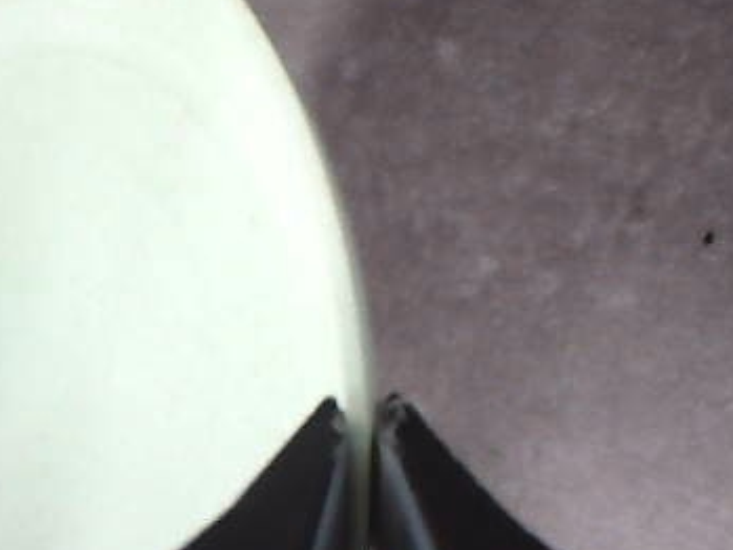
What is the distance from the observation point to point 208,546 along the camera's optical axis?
9.0 cm

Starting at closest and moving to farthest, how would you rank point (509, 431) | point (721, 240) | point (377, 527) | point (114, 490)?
point (377, 527) < point (114, 490) < point (721, 240) < point (509, 431)

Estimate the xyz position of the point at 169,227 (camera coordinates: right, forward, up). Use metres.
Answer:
(-0.037, 0.179, 0.009)

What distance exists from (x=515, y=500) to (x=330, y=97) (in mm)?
168

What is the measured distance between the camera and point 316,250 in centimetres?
14.3

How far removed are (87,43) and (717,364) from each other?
0.223 m

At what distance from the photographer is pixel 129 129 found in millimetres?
186

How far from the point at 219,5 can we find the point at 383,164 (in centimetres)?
20.8

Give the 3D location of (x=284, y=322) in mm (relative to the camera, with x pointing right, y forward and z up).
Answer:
(-14, 160, -8)

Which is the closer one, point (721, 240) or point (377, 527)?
point (377, 527)

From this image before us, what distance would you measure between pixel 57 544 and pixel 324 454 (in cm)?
10.6

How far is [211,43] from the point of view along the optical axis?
16.3 cm

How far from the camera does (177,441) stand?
6.96 inches

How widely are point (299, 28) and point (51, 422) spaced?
227 millimetres

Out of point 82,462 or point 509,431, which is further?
point 509,431

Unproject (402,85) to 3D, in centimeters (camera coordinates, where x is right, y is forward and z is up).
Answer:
(1.4, 36.0, 7.3)

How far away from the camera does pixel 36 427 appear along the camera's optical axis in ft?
0.657

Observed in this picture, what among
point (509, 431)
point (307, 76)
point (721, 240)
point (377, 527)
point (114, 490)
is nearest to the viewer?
point (377, 527)

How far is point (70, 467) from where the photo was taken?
7.63 inches

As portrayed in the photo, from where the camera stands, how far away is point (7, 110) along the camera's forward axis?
0.205 metres

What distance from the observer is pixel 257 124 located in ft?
0.520

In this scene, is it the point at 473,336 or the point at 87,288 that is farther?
the point at 473,336

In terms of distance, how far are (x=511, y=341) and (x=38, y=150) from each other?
0.625 feet
